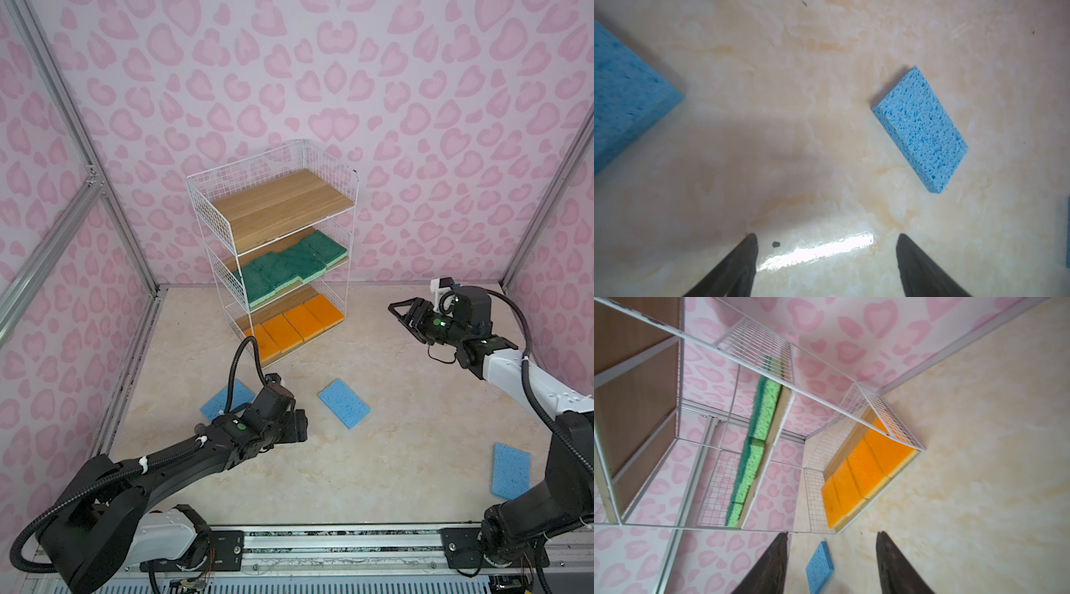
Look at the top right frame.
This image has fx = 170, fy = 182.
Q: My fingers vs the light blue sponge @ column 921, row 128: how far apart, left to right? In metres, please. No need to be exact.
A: right by 0.11 m
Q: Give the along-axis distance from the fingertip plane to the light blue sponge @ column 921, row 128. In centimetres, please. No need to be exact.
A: ~12 cm
